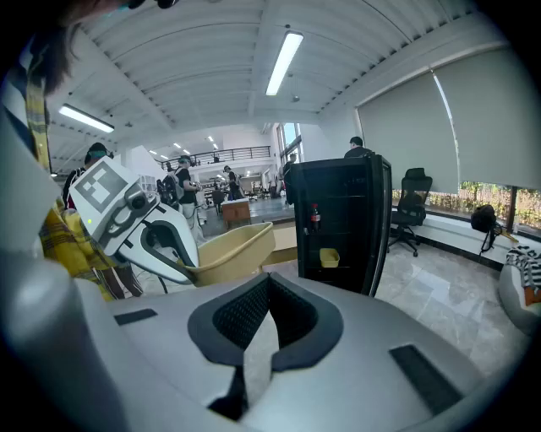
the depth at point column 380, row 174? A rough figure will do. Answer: ~381 mm
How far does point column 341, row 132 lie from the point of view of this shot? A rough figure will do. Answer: ~2326 mm
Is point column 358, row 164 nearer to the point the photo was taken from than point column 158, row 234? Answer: Nope
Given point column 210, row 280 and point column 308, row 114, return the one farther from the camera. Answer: Point column 308, row 114
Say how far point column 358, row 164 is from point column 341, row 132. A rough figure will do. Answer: ~2740 mm
